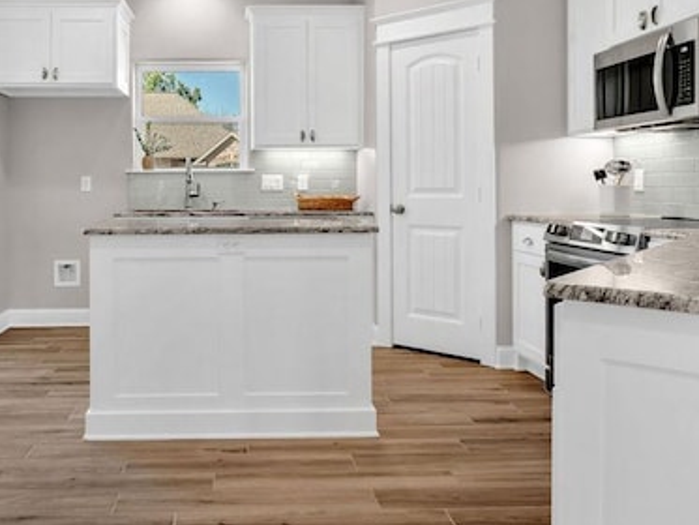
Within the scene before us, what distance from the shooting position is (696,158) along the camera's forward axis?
398 centimetres

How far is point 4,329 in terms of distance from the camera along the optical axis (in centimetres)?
578

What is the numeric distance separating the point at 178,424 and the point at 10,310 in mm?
3227

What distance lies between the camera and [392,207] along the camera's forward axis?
521 centimetres

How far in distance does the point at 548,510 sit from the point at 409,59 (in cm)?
327

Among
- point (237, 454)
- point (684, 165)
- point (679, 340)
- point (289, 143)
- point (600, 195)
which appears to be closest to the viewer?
point (679, 340)

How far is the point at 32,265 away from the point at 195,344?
321 cm

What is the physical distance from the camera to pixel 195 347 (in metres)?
3.36

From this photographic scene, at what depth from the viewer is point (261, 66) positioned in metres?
5.67

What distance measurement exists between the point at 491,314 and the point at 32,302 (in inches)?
143

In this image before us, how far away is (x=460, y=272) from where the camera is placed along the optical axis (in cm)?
493

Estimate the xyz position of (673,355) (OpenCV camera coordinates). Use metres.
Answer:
(0.55, 0.15, 1.36)

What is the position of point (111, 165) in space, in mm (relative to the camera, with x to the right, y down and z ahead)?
(-1919, -777, 5980)

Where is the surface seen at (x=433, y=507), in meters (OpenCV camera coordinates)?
(0.28, 0.84, 2.73)

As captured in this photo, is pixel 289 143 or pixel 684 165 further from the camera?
pixel 289 143

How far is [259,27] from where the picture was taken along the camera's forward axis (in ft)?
18.5

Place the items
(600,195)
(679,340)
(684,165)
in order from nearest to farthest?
(679,340) < (684,165) < (600,195)

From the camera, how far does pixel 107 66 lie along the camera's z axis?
540cm

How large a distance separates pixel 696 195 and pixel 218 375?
2539 millimetres

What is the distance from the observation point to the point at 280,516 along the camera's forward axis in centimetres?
261

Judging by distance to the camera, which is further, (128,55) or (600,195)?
(128,55)

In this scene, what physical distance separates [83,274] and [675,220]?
4309 mm

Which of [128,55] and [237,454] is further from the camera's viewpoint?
[128,55]
